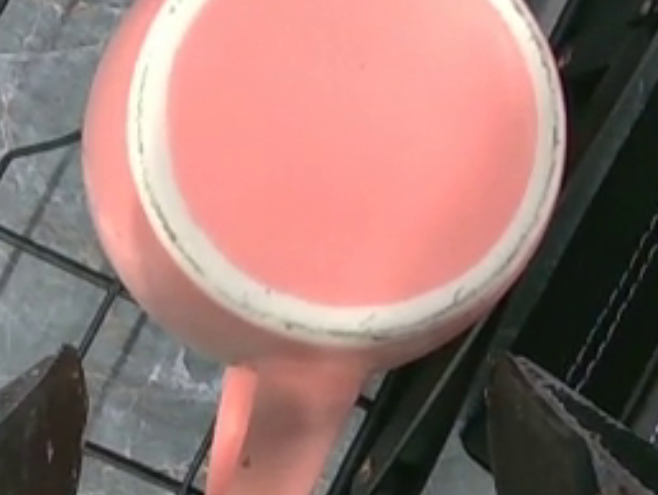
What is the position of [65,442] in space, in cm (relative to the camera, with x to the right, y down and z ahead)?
(-3.5, 2.6, 13.3)

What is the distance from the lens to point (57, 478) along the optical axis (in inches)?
5.11

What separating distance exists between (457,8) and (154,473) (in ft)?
0.532

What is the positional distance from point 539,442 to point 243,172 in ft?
0.163

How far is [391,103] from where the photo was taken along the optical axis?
0.426ft

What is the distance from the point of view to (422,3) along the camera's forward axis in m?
0.131

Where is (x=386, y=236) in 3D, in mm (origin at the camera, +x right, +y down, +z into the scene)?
(7, -2, 131)

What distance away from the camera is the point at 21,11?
247 mm

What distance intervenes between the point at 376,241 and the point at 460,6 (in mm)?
33

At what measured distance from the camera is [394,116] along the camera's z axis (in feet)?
0.426

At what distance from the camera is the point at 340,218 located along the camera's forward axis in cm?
13.0

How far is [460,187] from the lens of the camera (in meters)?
0.131

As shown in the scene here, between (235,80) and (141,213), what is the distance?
0.069ft

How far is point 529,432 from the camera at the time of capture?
12.4 cm

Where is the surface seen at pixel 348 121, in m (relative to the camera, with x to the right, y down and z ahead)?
(0.002, -0.016, 0.129)

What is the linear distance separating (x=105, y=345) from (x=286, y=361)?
0.130 metres

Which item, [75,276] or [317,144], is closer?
[317,144]

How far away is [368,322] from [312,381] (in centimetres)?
1.1

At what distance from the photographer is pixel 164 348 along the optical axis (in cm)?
25.3

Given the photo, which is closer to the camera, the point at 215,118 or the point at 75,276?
the point at 215,118
